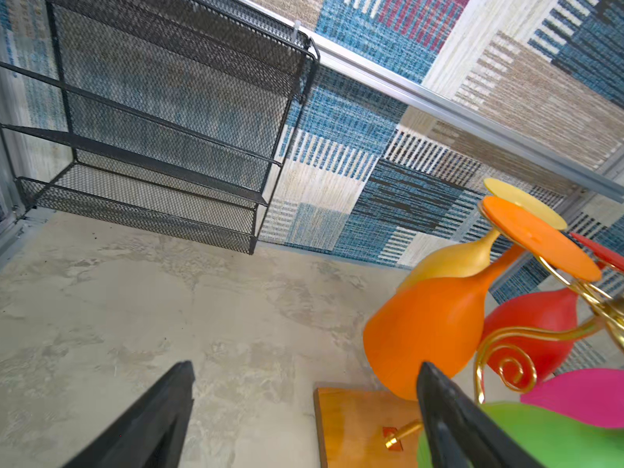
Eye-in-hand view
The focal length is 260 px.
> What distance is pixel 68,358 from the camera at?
12.4 in
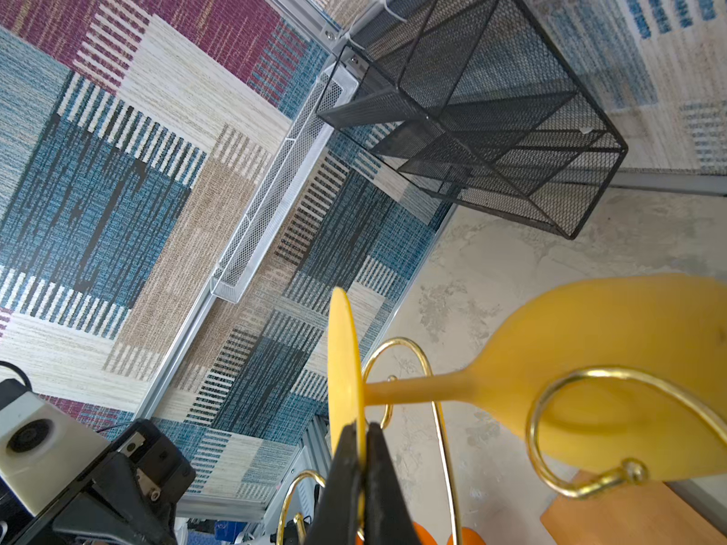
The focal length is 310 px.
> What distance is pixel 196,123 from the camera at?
21.9 in
